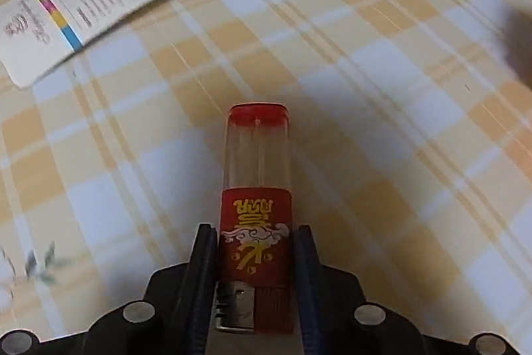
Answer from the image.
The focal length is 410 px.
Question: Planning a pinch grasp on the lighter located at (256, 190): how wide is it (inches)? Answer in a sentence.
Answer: The lighter located at (256, 190) measures 0.9 in across.

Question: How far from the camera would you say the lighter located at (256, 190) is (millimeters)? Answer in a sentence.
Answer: The lighter located at (256, 190) appears at a camera distance of 131 mm.

